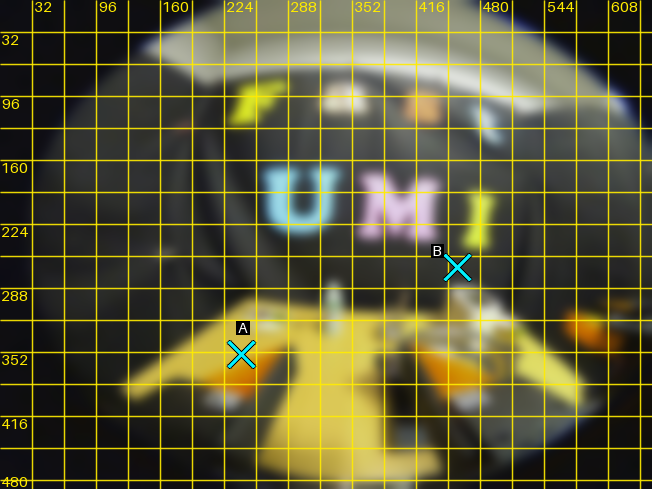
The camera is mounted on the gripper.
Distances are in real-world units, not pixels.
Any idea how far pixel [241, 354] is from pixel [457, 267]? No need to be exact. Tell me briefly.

Around 924 millimeters, point to point.

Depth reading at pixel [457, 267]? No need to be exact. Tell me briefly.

Maybe 838 millimeters.

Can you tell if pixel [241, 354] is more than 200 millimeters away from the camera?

Yes.

